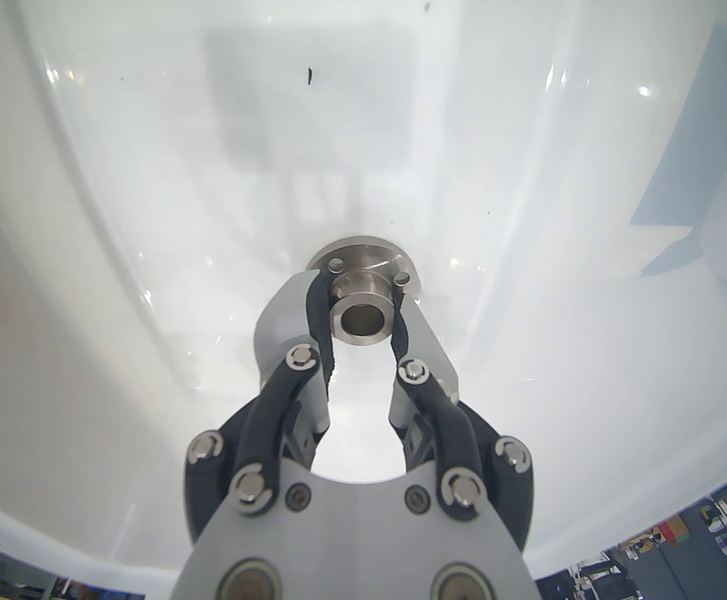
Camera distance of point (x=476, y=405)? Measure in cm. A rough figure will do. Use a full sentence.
Point (x=476, y=405) lies at roughly 20 cm from the camera.
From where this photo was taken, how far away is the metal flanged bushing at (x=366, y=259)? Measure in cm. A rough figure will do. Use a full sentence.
The depth of the metal flanged bushing at (x=366, y=259) is 12 cm.
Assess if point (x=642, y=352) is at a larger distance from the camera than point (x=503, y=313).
Yes.
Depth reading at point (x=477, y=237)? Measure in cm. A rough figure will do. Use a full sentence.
The depth of point (x=477, y=237) is 12 cm.
